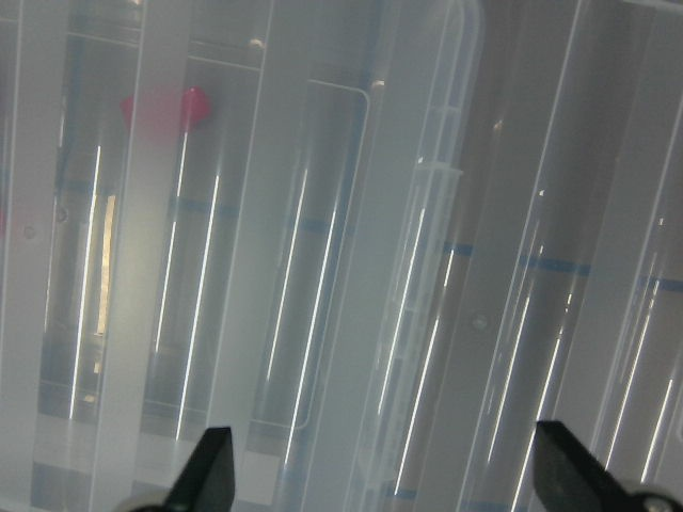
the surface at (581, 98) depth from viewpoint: 17 in
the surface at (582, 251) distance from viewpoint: 17 in
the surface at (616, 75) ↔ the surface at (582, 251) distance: 6 in
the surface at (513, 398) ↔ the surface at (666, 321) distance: 6 in
